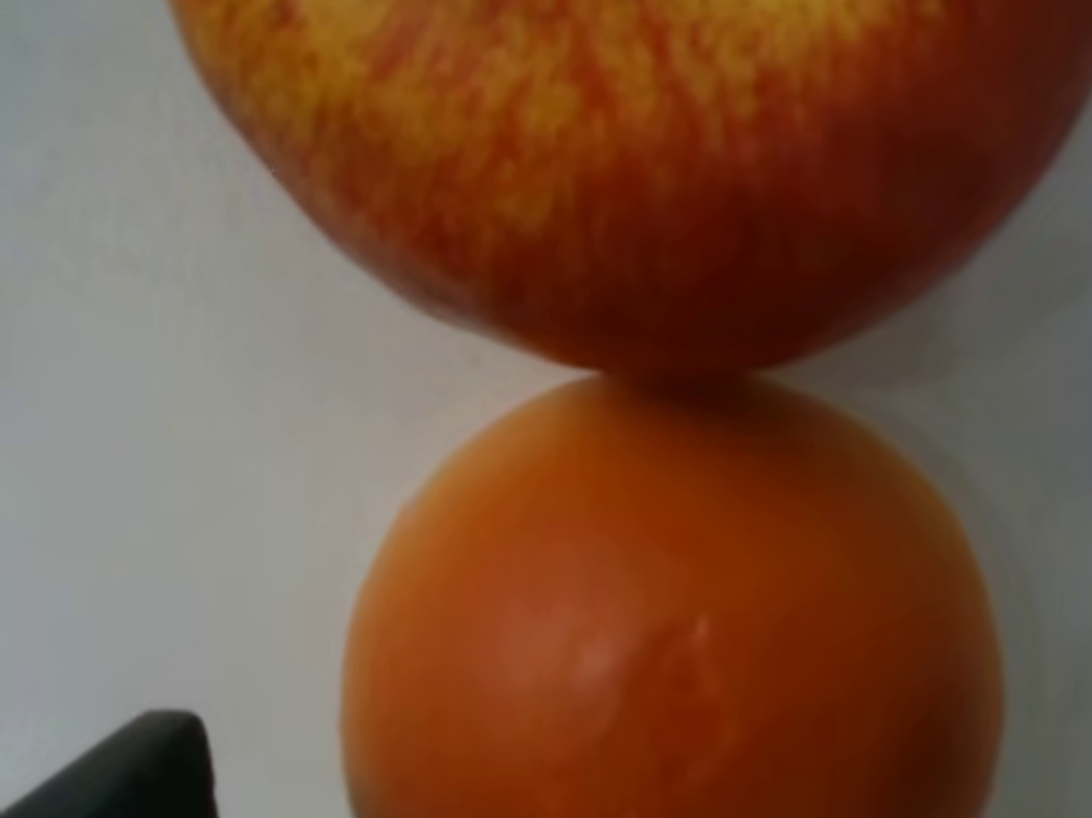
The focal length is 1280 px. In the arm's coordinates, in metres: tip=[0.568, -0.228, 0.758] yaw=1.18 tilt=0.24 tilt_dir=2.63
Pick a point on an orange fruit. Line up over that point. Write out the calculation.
Orange fruit: pixel (676, 666)
Spot straight below the gripper: (725, 747)
Gap right in the image ≈ -0.004 m
Gap up in the image ≈ 0.013 m
Image right, in the arm's axes = (cos(yaw), sin(yaw)) = (cos(1.18), sin(1.18)) = (0.381, 0.925)
Image up, in the arm's axes = (-sin(yaw), cos(yaw)) = (-0.925, 0.381)
Move = gap right × image right + gap up × image up = -0.004 × (0.381, 0.925) + 0.013 × (-0.925, 0.381) = (-0.014, 0.001) m
New position = tip + move = (0.568, -0.228) + (-0.014, 0.001) = (0.554, -0.227) m
Distance to move = √((-0.014)² + 0.001²) = 0.014 m
Lined up already (within 0.02 m)? 0.014 < 0.02, so yes
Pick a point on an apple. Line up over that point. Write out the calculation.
Apple: pixel (646, 113)
Spot straight below the gripper: (725, 747)
Gap right in the image ≈ -0.007 m
Gap up in the image ≈ 0.056 m
Image right, in the arm's axes = (cos(yaw), sin(yaw)) = (cos(1.18), sin(1.18)) = (0.381, 0.925)
Image up, in the arm's axes = (-sin(yaw), cos(yaw)) = (-0.925, 0.381)
Move = gap right × image right + gap up × image up = -0.007 × (0.381, 0.925) + 0.056 × (-0.925, 0.381) = (-0.054, 0.015) m
New position = tip + move = (0.568, -0.228) + (-0.054, 0.015) = (0.514, -0.213) m
Distance to move = √((-0.054)² + 0.015²) = 0.056 m
Lined up already (within 0.02 m)? 0.056 ≥ 0.02, so no
